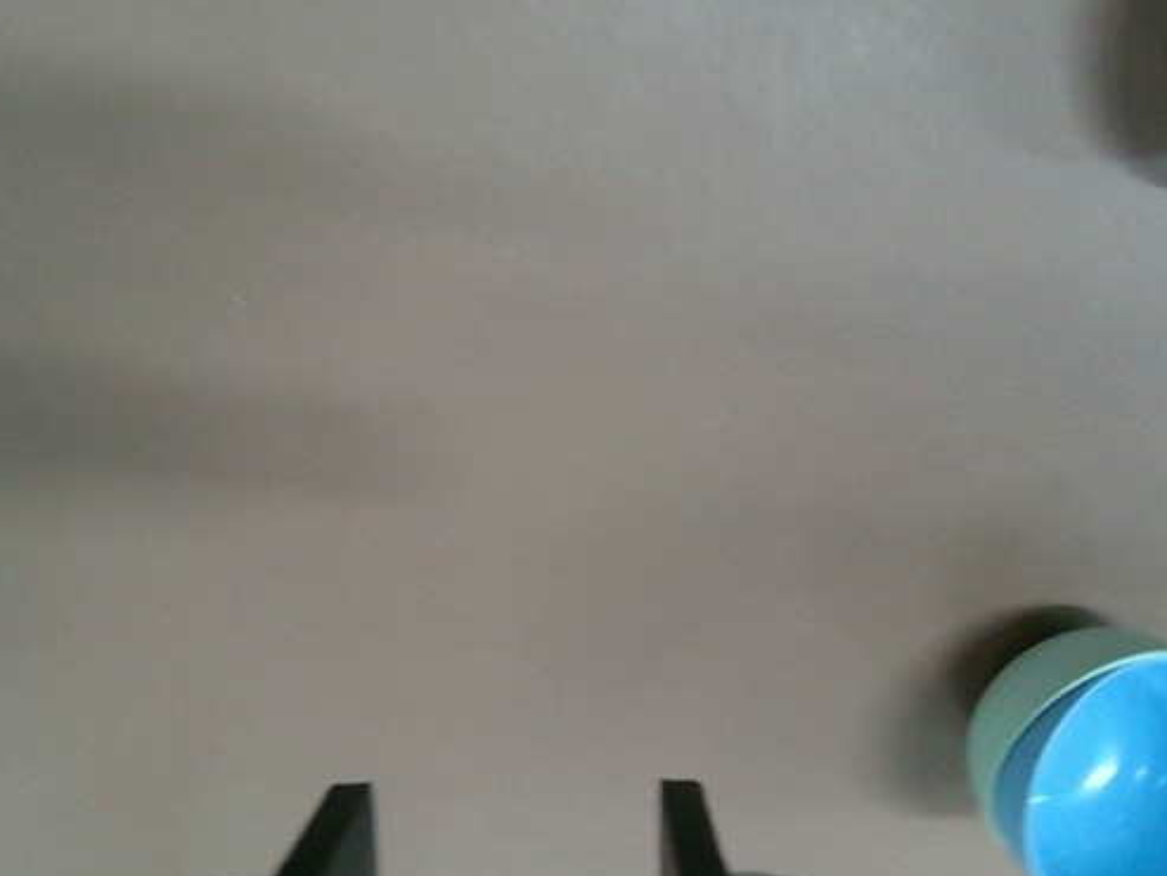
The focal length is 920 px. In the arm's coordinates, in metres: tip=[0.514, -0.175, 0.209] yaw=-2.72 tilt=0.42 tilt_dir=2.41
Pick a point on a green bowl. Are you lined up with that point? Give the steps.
Green bowl: pixel (1007, 711)
Where the gripper would land: (447, 396)
Error right in the picture ~ 0.246 m
Error up in the picture ~ -0.163 m
Picture right, in the arm's axes = (cos(yaw), sin(yaw)) = (cos(-2.72), sin(-2.72)) = (-0.912, -0.409)
Picture up, in the arm's axes = (-sin(yaw), cos(yaw)) = (0.409, -0.912)
Move = error right * picture right + error up * picture up = 0.246 * (-0.912, -0.409) + (-0.163) * (0.409, -0.912) = (-0.291, 0.048) m
New position = tip + move = (0.514, -0.175) + (-0.291, 0.048) = (0.223, -0.127) m
Length of the move = sqrt((-0.291)**2 + 0.048**2) = 0.295 m
Lined up (within 0.02 m)? 0.295 >= 0.02, so no
